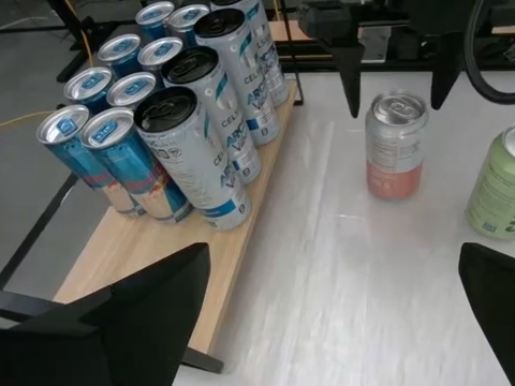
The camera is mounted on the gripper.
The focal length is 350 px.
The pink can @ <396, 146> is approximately 5.4 centimetres in width.
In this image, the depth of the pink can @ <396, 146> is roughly 34.6 centimetres.
